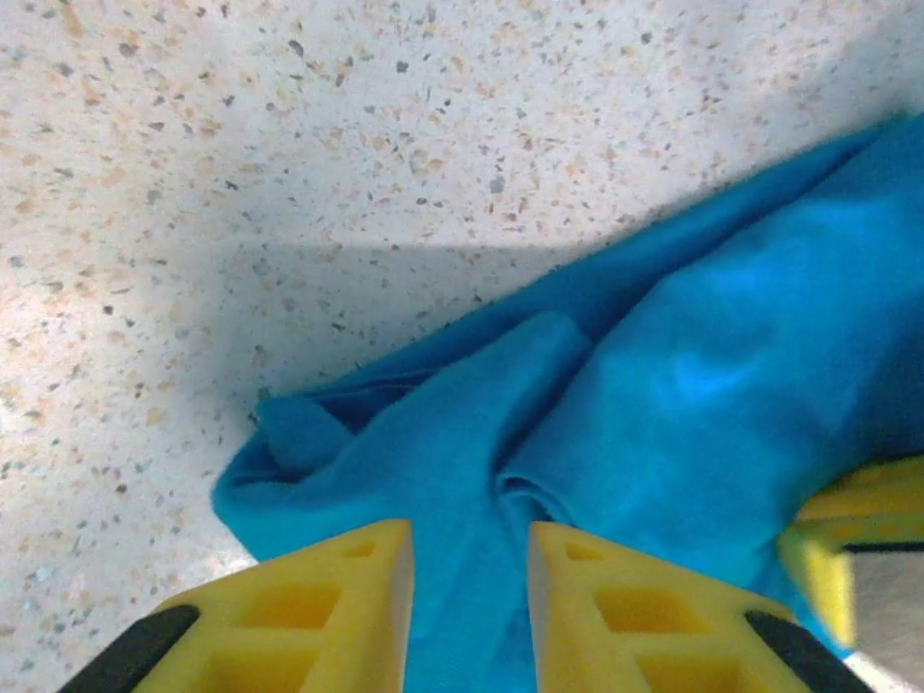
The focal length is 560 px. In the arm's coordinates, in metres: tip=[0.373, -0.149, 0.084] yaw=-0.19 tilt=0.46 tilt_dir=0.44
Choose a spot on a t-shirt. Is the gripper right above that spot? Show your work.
T-shirt: at (693, 376)
Spot straight below the gripper: (398, 452)
Gap right in the image ~ 0.095 m
Gap up in the image ~ 0.008 m
Image right, in the arm's axes = (cos(yaw), sin(yaw)) = (cos(-0.19), sin(-0.19)) = (0.982, -0.189)
Image up, in the arm's axes = (-sin(yaw), cos(yaw)) = (0.189, 0.982)
Move = gap right * image right + gap up * image up = 0.095 * (0.982, -0.189) + 0.008 * (0.189, 0.982) = (0.095, -0.010) m
Goal = tip + move = (0.373, -0.149) + (0.095, -0.010) = (0.468, -0.159) m
Length of the move = sqrt(0.095**2 + (-0.010)**2) = 0.096 m
Lined up (within 0.02 m)? 0.096 >= 0.02, so no
